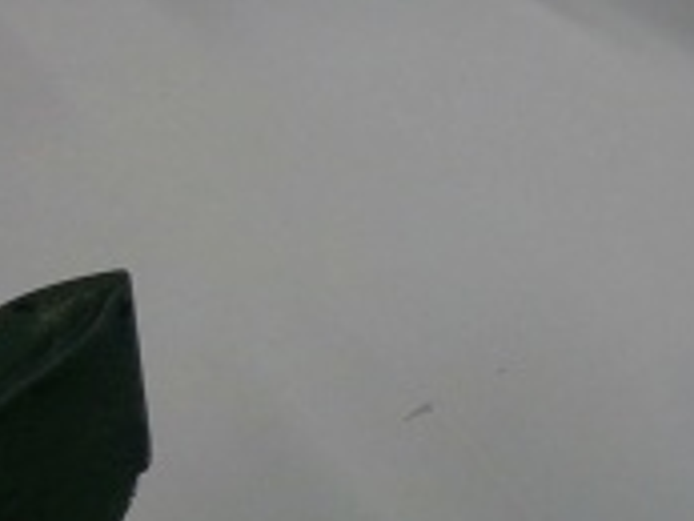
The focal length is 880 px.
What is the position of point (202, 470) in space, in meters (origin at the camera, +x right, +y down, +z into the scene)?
(-0.026, 0.040, 0.170)

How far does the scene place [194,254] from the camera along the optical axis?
209 mm

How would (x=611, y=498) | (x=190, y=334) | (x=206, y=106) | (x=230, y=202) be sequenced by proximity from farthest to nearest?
1. (x=206, y=106)
2. (x=230, y=202)
3. (x=190, y=334)
4. (x=611, y=498)

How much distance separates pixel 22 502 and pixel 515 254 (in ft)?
0.474

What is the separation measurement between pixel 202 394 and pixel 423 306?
0.050 m

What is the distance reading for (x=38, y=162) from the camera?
23.6 centimetres

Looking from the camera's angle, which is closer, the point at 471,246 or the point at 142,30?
the point at 471,246

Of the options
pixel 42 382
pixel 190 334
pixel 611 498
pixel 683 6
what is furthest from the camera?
pixel 683 6

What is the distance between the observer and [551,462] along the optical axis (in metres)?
0.164

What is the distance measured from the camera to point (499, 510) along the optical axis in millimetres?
158

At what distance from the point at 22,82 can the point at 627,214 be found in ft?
0.567

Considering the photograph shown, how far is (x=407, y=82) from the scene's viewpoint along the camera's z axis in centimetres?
25.1

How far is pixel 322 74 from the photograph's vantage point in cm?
25.7

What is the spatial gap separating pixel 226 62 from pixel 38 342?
196 millimetres

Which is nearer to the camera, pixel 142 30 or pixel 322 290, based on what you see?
pixel 322 290

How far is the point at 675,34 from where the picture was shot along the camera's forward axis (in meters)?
0.261

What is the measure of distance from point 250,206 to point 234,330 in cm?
3.9

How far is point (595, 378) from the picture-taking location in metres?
0.176

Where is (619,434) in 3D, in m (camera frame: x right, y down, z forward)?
(0.054, 0.034, 0.167)

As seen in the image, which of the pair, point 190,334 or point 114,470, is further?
point 190,334

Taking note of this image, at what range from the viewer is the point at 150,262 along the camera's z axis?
209mm

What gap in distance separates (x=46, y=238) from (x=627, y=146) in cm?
14.7

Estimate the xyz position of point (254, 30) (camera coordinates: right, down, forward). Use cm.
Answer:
(-2.7, -7.1, 27.4)
